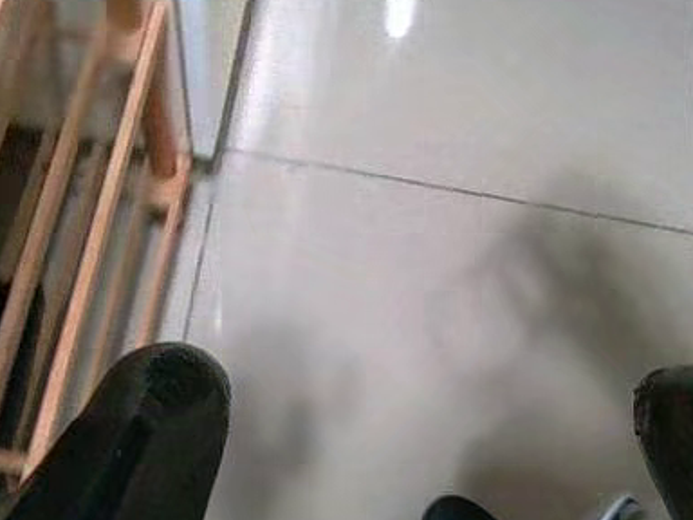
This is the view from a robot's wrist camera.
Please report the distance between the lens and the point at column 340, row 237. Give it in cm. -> 74.8 centimeters
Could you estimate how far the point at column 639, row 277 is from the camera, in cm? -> 78.0 centimeters
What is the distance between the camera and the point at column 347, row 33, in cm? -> 85.1 centimeters
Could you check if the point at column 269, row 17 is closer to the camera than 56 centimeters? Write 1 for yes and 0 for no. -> 0
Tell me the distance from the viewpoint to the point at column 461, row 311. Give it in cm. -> 73.8 centimeters
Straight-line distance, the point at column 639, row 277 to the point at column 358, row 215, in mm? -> 310 millimeters
